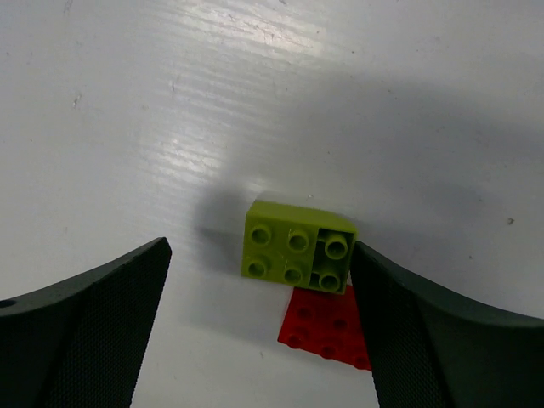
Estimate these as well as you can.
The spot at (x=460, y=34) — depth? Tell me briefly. Looks like 124 mm.
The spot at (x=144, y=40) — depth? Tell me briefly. Looks like 143 mm.
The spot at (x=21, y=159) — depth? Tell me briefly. Looks like 173 mm.
